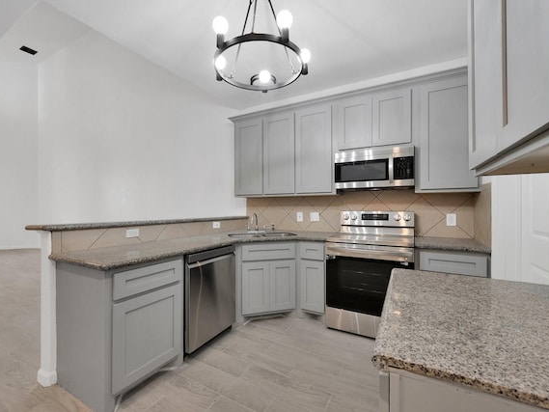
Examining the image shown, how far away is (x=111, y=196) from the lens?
15.2 ft

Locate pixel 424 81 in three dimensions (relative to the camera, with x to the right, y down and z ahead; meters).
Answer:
(1.38, -1.15, 2.45)

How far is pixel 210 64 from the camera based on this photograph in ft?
8.40

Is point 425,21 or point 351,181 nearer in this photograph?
point 425,21

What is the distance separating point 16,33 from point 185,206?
4959mm

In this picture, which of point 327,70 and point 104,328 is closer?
point 104,328

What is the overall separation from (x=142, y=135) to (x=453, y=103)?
4.23 metres

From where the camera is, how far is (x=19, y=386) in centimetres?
170

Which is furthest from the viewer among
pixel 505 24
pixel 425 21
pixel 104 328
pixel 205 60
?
pixel 205 60

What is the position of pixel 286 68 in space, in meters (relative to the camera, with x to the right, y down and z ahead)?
(0.11, -1.39, 2.64)

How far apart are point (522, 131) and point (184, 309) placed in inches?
82.8

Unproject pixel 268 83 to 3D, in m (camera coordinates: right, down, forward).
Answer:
(-0.05, -1.08, 2.29)

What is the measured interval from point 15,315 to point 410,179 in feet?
14.3

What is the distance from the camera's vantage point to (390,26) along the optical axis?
6.71 ft

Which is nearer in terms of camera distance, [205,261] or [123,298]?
[123,298]

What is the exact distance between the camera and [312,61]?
2540mm

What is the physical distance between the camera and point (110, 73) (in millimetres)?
4683

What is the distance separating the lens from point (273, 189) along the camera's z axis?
3.22 meters

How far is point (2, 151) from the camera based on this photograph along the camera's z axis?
5.86 meters

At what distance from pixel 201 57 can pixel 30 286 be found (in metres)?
4.02

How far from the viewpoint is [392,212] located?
2.77 metres

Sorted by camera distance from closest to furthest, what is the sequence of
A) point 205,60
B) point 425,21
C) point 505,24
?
1. point 505,24
2. point 425,21
3. point 205,60

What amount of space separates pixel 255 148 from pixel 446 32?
212cm
